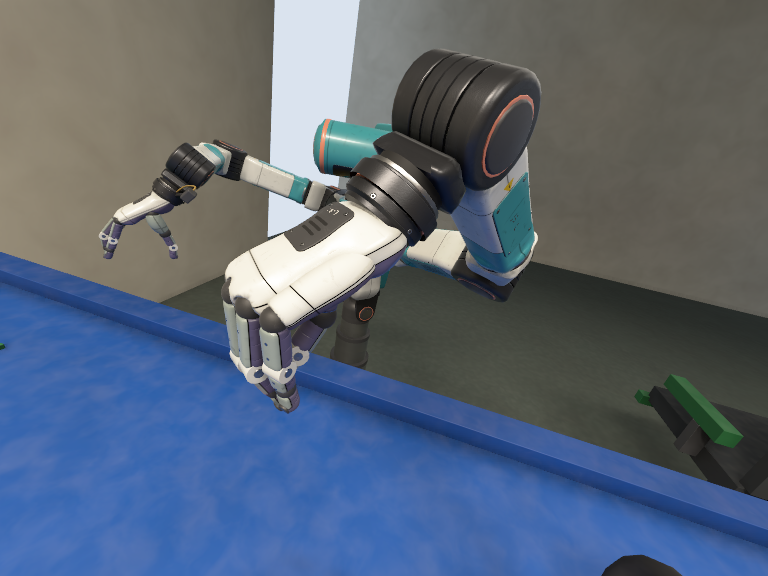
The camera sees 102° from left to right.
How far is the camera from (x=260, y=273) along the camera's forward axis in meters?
0.171

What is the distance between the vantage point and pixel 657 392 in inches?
59.32

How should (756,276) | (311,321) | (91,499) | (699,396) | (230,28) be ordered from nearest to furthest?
(311,321) → (91,499) → (699,396) → (230,28) → (756,276)

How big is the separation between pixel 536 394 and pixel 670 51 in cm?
521.0

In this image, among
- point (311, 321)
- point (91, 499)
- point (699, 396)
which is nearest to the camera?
point (311, 321)

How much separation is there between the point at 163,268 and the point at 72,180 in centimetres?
79.4

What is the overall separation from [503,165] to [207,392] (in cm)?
66.7

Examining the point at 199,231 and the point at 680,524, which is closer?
the point at 680,524

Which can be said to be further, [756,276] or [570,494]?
[756,276]

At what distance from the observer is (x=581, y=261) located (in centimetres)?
539.5

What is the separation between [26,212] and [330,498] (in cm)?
204.0

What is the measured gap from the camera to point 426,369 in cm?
221.2

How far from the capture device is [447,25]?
4722 mm

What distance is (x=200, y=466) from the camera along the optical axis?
1.615 feet

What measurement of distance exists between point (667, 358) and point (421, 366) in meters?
2.622

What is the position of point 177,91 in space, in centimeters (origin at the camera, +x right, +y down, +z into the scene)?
(-135.7, -129.1, 206.3)

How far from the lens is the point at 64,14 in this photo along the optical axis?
1.448m

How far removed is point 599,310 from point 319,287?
465.8cm

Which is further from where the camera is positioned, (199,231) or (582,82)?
(582,82)

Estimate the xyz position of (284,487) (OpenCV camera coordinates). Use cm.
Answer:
(-15.4, 30.9, 48.6)

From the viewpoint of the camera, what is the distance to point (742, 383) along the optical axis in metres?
2.863

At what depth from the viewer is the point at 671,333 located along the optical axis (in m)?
3.662

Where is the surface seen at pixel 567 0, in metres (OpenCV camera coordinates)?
(2.507, -3.928, 4.290)
